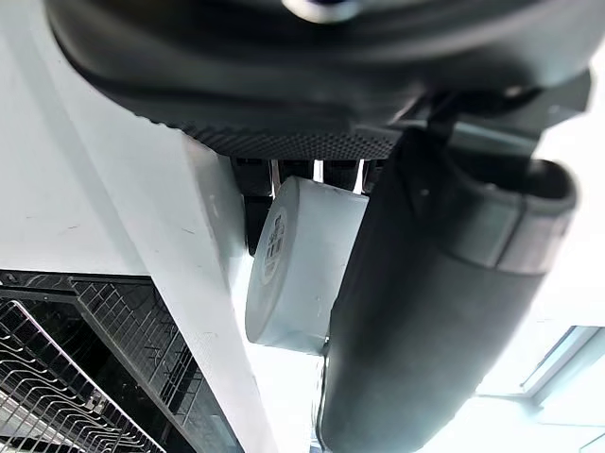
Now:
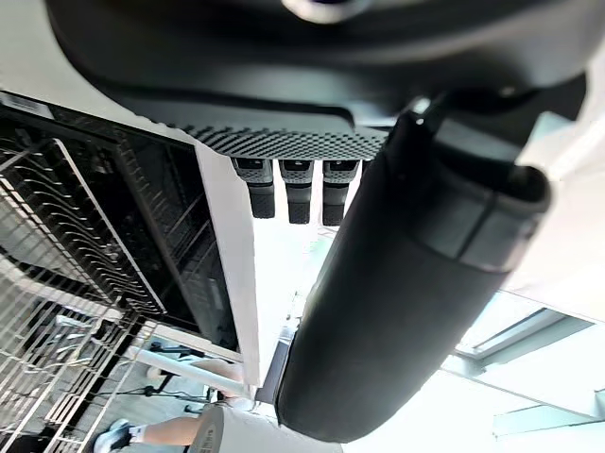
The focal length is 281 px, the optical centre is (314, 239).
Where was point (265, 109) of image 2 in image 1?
on the gripper
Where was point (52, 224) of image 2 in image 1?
[24, 390]
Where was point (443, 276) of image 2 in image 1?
on the gripper
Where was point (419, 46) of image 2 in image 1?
on the gripper
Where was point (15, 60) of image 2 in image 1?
out of view
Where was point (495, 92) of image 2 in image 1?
on the gripper
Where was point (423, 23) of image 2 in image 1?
on the gripper
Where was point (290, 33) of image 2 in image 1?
on the gripper
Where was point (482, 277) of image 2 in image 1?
on the gripper
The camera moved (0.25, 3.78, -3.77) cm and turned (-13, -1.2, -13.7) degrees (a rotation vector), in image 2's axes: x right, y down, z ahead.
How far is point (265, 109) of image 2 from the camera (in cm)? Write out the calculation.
In image 1: it moves with the camera, so can't triangulate
Estimated depth ≈ 5.0 cm
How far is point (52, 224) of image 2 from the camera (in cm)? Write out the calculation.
In image 1: (24, 390)
Lens distortion: too large to triangulate
Estimated depth ≈ 40.4 cm
